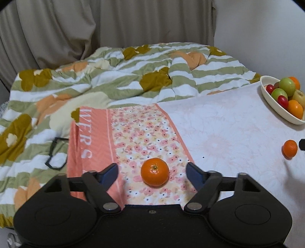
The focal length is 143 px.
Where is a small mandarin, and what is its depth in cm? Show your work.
Pixel: (154, 173)
Edge pixels: (141, 176), (169, 169)
Size in the image = √((169 - 141)² + (176 - 169)²) = 29 px
Physical size ≈ 3.7 cm
Distance = focal length × physical size / size in the image = 143 × 3.7 / 29 = 18.2 cm
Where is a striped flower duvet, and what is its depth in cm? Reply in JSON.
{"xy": [133, 76], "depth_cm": 67.5}
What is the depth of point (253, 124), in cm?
24.3
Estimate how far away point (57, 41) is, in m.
0.74
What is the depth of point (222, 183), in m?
0.09
